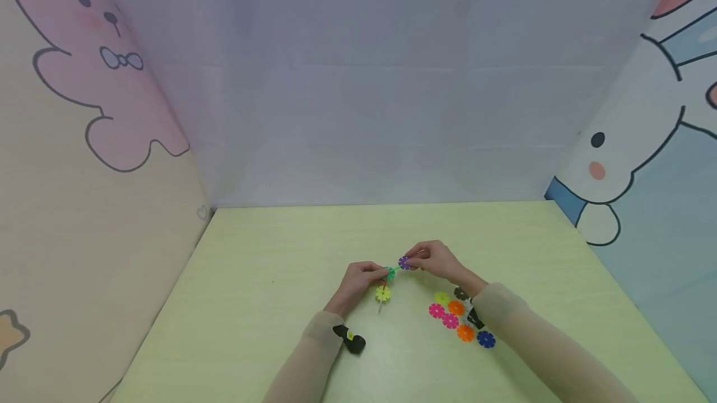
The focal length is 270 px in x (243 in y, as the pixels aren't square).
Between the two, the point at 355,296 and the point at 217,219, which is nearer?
the point at 355,296

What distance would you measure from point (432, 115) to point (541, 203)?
437 millimetres

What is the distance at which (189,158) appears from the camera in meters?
0.682

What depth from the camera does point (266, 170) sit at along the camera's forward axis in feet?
2.271

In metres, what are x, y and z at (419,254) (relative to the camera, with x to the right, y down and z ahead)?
(0.128, 0.128, 0.581)

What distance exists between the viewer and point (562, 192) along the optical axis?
0.717m

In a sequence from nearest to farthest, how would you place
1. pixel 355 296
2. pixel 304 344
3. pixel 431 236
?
pixel 304 344
pixel 355 296
pixel 431 236

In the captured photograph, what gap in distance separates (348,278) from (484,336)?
0.287 metres

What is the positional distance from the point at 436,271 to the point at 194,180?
0.651m

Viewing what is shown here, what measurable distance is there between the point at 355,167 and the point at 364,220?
0.190 m

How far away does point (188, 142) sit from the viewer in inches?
26.07

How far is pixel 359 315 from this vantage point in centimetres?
54.9

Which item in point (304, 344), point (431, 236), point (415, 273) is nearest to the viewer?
point (304, 344)

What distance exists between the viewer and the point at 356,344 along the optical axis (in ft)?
1.632

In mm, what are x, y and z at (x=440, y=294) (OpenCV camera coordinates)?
(175, 225, 582)

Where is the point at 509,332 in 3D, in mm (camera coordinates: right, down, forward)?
(228, 221, 406)

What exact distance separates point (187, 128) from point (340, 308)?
57.8 centimetres

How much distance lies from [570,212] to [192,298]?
95.8cm

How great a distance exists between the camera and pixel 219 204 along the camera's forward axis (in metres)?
0.793

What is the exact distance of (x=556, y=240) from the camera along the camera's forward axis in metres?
0.670

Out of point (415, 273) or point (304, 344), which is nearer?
point (304, 344)

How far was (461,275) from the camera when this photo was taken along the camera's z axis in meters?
0.490
